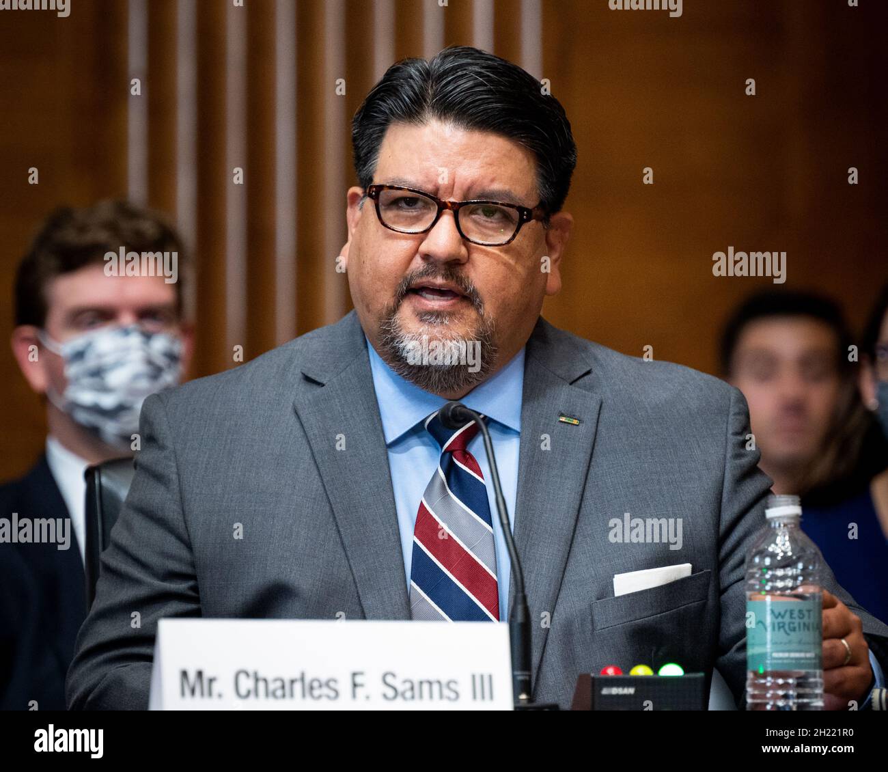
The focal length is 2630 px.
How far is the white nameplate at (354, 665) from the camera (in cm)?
213.6
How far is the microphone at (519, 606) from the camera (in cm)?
226.1
